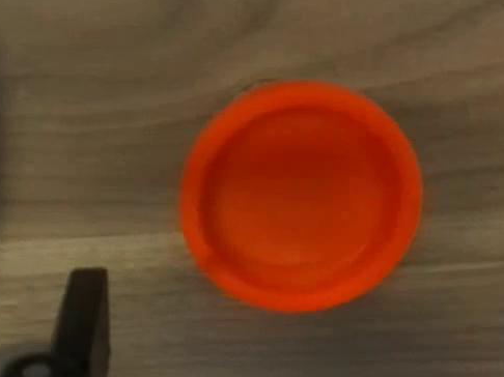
grip width for the red cap at [303, 190]: 5.1 centimeters
the red cap at [303, 190] depth estimate: 16.6 centimeters
